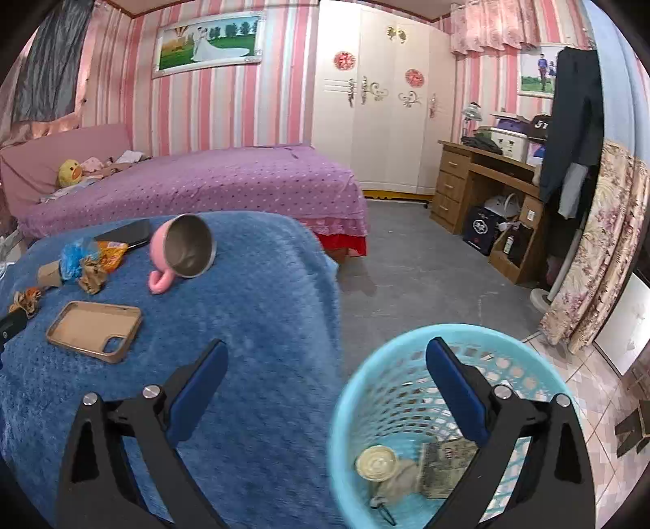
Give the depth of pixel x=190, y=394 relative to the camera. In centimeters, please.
7.0 cm, roughly.
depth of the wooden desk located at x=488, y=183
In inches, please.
Approximately 63.7 in.
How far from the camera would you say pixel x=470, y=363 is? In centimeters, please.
Approximately 24.3 cm.
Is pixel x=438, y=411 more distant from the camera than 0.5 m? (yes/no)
no
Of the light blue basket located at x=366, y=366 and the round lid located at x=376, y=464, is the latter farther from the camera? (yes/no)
yes
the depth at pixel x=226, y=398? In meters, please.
It's 0.156 m away.
